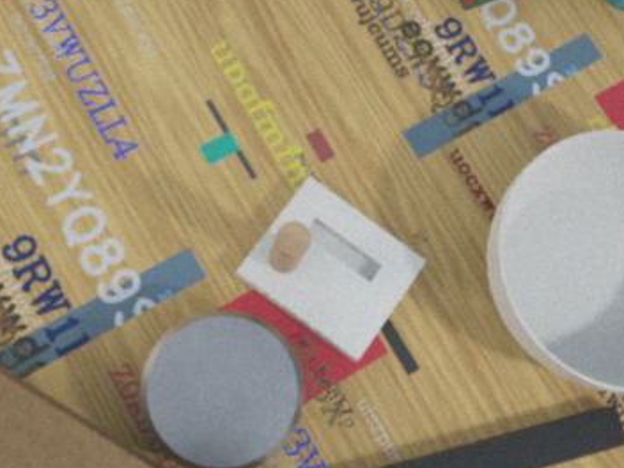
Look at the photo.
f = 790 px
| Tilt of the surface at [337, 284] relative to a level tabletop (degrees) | 0° |
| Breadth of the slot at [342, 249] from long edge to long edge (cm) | 1.2 centimeters |
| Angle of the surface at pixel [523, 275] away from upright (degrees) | 90° |
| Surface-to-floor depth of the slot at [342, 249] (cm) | 0.8 centimeters |
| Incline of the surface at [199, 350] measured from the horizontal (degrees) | 0° |
